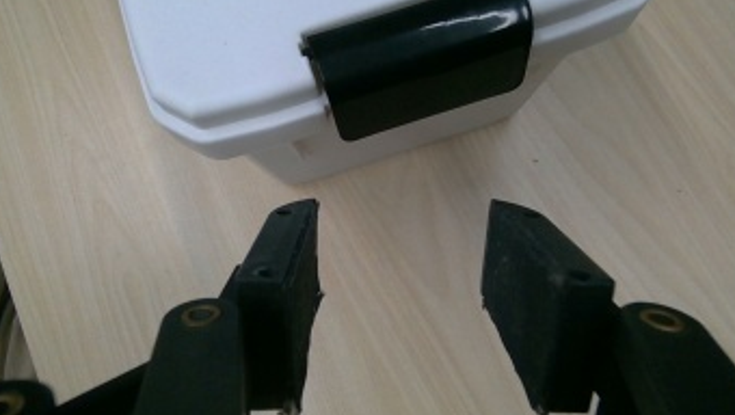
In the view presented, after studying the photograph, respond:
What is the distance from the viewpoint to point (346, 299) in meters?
0.27

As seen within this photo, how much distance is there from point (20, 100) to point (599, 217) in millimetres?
370

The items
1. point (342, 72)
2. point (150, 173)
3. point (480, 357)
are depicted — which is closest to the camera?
point (342, 72)

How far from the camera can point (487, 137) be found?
0.939 ft

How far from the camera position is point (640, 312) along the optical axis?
7.0 cm

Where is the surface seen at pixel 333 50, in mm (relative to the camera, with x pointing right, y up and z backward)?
(-10, 47, -140)

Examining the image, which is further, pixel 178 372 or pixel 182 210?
pixel 182 210

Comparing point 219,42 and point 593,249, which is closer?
point 219,42

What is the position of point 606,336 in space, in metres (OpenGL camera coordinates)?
(0.036, -0.020, -0.073)

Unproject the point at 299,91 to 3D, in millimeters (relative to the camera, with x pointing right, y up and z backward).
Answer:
(-21, 36, -144)

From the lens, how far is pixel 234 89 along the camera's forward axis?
141 millimetres

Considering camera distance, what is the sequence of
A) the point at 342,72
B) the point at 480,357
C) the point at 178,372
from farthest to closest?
the point at 480,357, the point at 342,72, the point at 178,372

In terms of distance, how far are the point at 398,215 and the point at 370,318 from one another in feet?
0.20

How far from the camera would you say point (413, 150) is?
0.939 ft

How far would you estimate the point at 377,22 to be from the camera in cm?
14.1

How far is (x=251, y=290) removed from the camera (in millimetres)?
72

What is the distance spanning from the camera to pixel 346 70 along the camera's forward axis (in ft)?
0.46

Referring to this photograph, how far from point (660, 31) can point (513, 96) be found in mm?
135

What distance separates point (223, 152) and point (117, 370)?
18.6 cm

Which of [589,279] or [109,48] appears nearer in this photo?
[589,279]

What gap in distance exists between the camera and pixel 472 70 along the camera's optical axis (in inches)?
5.85

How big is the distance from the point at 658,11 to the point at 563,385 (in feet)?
1.01
